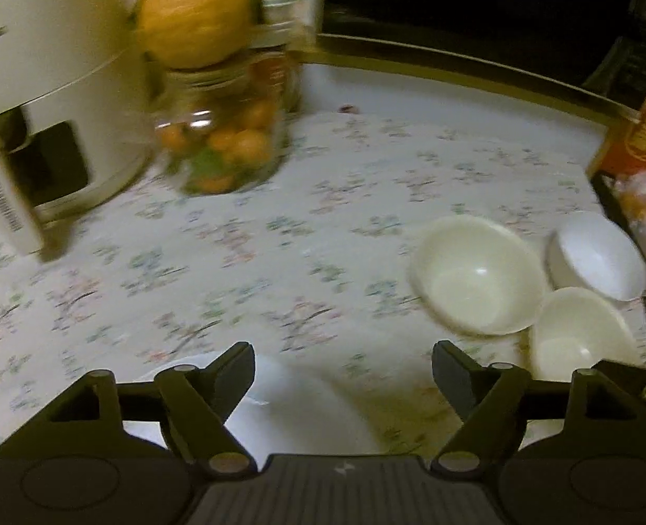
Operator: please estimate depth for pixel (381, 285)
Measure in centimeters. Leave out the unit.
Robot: 32.2
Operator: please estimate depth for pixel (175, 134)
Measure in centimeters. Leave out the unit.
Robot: 35.0
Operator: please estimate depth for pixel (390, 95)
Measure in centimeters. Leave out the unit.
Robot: 47.6
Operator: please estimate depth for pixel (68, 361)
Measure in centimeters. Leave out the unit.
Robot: 25.3
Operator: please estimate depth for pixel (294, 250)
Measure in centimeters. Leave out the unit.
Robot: 33.5
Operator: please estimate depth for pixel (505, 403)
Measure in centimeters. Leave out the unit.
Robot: 7.6
